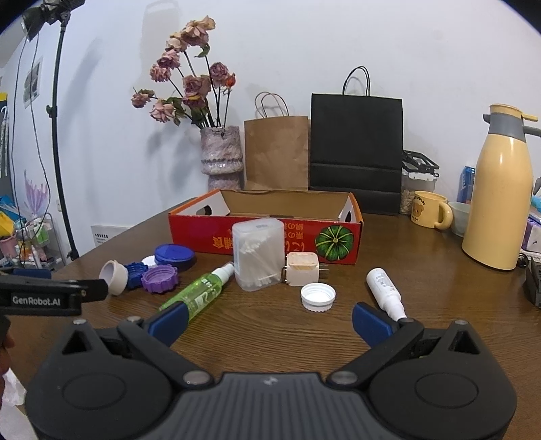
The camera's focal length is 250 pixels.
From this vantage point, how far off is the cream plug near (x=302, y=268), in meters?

Maybe 0.321 meters.

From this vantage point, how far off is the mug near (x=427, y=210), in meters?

Maybe 0.530 meters.

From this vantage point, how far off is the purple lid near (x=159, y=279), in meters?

Maybe 0.319 meters.

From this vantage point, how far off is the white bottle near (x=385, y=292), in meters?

Maybe 0.266 meters.

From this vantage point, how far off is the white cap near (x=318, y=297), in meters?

Maybe 0.281 meters.

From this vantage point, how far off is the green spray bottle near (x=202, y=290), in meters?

Maybe 0.278 meters.

